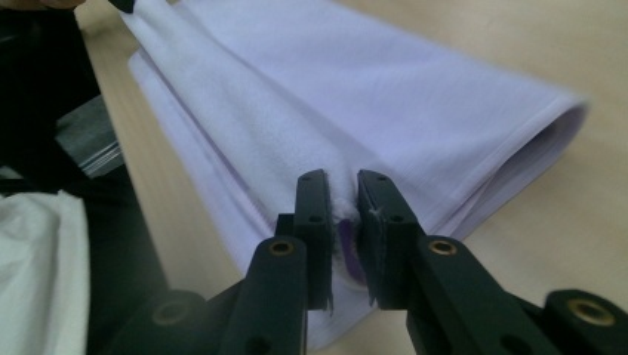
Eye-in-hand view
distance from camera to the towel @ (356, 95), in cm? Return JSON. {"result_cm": 19.3}
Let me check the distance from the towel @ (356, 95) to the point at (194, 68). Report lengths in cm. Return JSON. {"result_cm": 12.5}
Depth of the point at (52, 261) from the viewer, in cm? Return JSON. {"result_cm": 26.2}
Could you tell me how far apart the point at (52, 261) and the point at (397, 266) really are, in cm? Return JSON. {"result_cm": 30.3}
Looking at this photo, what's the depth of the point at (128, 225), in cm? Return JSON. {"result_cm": 30.4}
